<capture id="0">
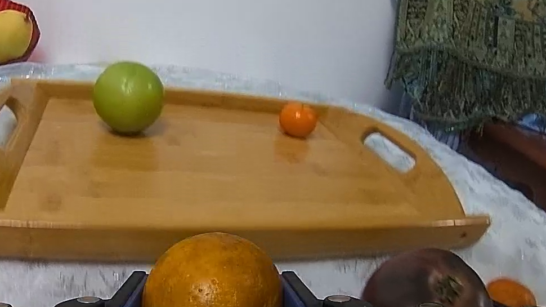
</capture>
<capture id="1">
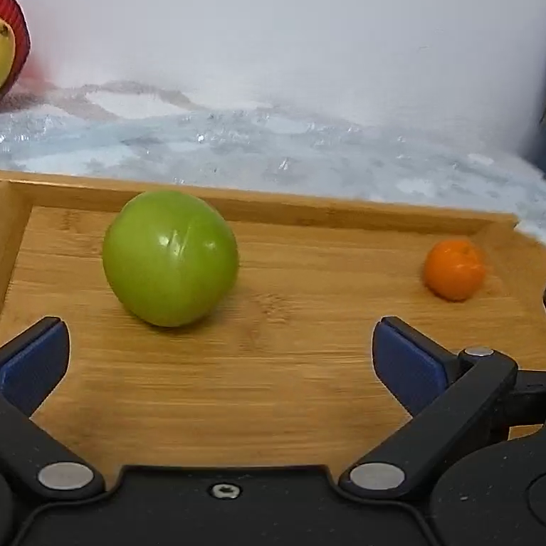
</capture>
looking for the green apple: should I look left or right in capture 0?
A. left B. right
A. left

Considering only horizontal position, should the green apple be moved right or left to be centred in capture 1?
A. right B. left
A. right

